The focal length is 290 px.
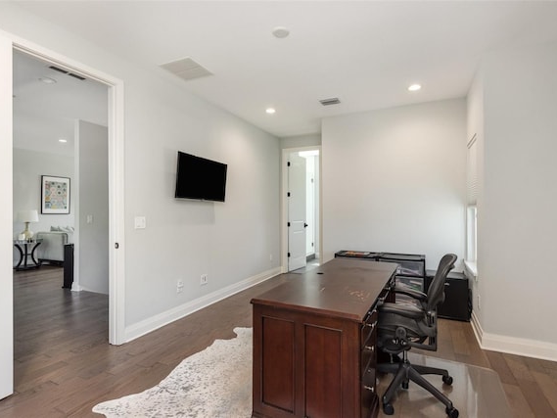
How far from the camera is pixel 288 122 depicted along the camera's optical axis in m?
4.88

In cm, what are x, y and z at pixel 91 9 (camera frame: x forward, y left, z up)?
(215, 135, 145)

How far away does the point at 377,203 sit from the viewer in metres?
4.24

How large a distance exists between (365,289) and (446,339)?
1.70 meters

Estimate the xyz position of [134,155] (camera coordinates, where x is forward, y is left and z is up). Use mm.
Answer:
(2943, 1428, 536)

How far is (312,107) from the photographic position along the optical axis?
13.5 feet

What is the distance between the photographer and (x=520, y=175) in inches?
100

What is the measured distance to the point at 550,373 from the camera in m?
2.23

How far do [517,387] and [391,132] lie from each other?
317 centimetres

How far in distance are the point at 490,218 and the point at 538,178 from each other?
0.49 m

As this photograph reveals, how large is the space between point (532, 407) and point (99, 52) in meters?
4.27

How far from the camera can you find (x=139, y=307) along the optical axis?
299 centimetres

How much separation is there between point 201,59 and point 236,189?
2094 mm

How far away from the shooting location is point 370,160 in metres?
4.29

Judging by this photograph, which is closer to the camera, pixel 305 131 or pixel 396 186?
pixel 396 186

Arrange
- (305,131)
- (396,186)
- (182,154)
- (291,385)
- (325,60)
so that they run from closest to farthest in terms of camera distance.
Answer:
(291,385) → (325,60) → (182,154) → (396,186) → (305,131)

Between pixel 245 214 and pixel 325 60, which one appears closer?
pixel 325 60

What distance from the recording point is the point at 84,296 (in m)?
4.43

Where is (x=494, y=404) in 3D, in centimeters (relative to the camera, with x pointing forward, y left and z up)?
(190, -143, -130)

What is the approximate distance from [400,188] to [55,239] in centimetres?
729

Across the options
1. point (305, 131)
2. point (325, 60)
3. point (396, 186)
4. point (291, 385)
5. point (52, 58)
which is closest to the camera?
point (291, 385)

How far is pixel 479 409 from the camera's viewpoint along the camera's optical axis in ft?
6.07
